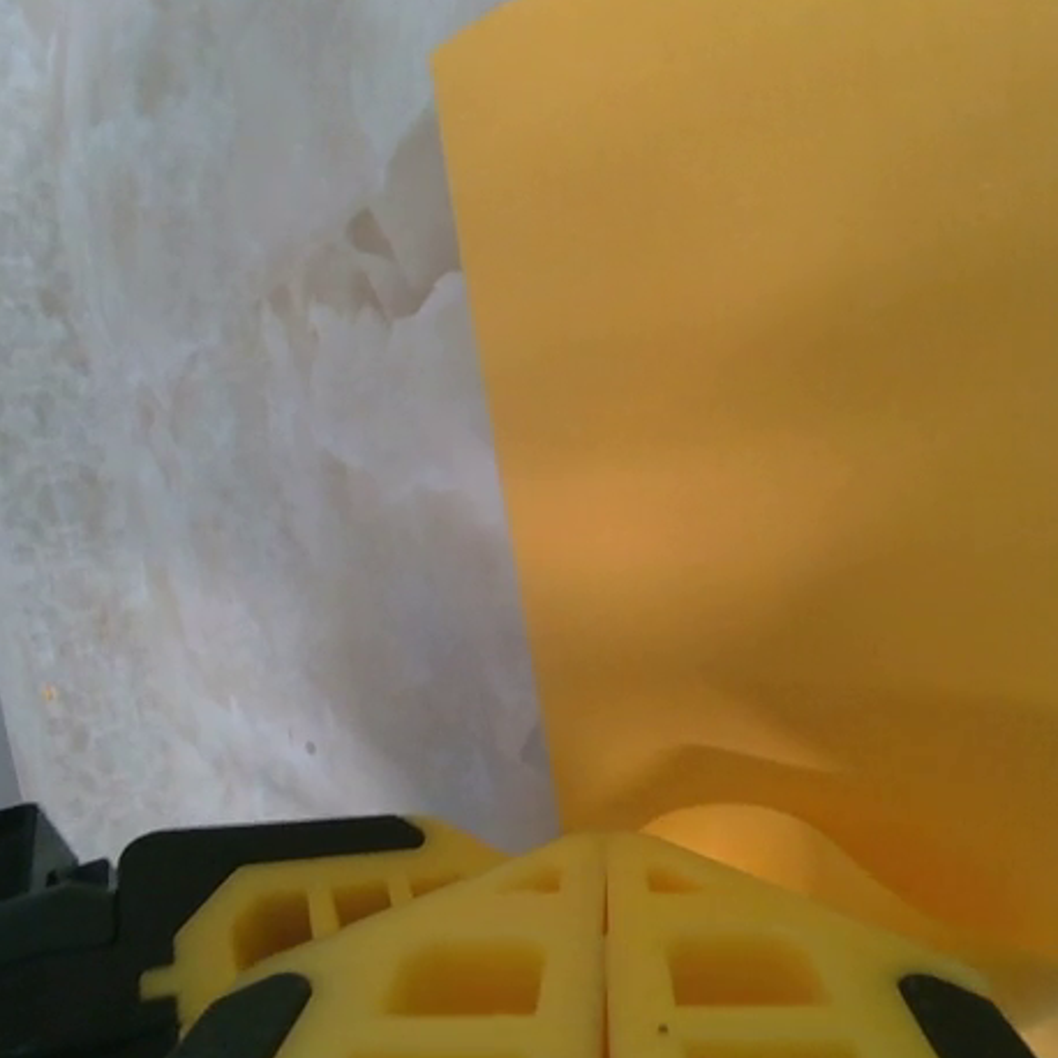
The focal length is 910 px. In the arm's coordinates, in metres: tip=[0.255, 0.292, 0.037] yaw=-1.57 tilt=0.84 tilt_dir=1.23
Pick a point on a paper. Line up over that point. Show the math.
Paper: at (911, 299)
Spot straight below the gripper: (770, 791)
Offset right in the image ≈ 0.016 m
Offset up in the image ≈ 0.058 m
Image right, in the arm's axes = (cos(yaw), sin(yaw)) = (cos(-1.57), sin(-1.57)) = (0.001, -1.000)
Image up, in the arm's axes = (-sin(yaw), cos(yaw)) = (1.000, 0.001)
Move = offset right × image right + offset up × image up = 0.016 × (0.001, -1.000) + 0.058 × (1.000, 0.001) = (0.058, -0.016) m
Target = tip + move = (0.255, 0.292) + (0.058, -0.016) = (0.313, 0.276) m
Length of the move = √(0.058² + (-0.016)²) = 0.060 m
Already lined up (within 0.02 m)? 0.060 ≥ 0.02, so no
